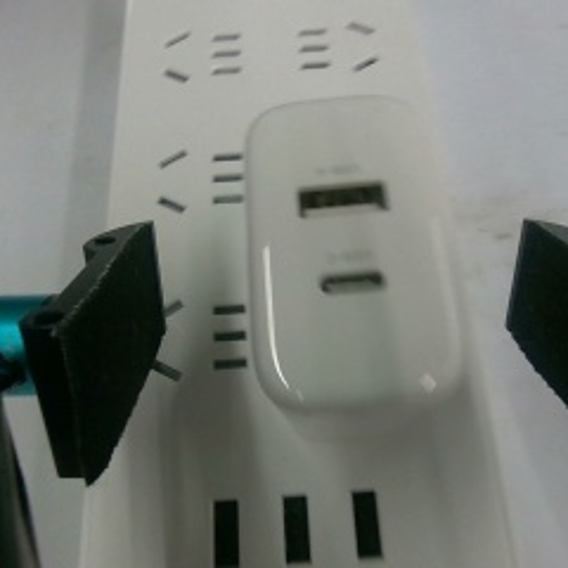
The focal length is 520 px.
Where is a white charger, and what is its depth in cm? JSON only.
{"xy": [356, 341], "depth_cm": 11.5}
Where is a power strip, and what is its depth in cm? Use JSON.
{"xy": [223, 491], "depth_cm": 10.4}
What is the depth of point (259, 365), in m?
0.11
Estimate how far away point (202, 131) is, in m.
0.14
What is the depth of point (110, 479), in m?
0.11
